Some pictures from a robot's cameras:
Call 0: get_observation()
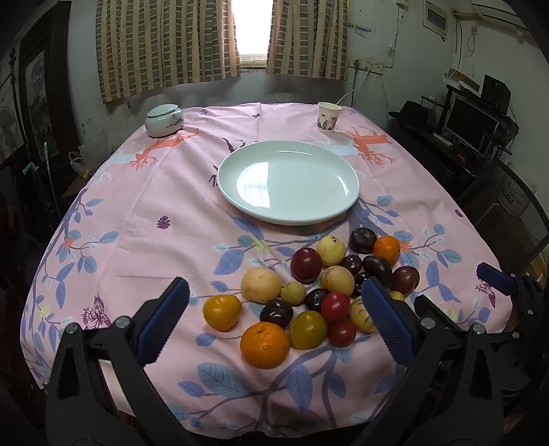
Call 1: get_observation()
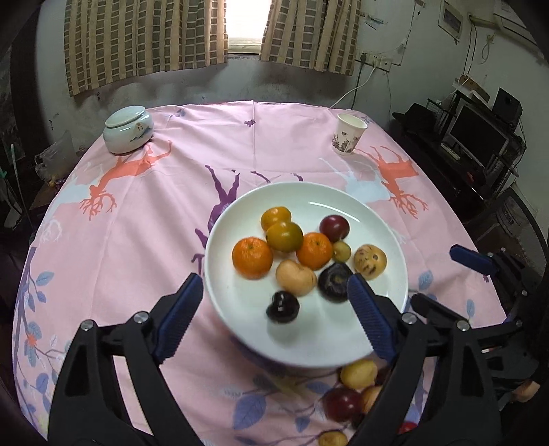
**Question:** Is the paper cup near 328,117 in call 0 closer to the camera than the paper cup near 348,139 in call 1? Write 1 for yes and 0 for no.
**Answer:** 0

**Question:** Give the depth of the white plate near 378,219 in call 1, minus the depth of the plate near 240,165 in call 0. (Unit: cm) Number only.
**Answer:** -12.1

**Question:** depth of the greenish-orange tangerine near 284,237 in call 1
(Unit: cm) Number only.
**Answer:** 22.9

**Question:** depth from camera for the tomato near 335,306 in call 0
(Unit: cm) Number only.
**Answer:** 18.8

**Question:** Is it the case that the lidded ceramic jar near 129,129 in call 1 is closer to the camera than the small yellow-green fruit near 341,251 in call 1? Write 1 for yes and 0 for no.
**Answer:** 0

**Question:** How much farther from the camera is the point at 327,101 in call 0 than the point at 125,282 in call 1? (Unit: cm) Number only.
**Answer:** 96.7

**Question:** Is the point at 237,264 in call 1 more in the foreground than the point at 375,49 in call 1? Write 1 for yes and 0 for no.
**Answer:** 1

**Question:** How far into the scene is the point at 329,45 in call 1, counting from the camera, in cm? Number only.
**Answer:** 68.4

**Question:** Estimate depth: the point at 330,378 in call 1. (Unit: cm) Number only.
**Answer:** 17.5

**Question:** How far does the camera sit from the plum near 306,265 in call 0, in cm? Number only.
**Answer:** 24.0

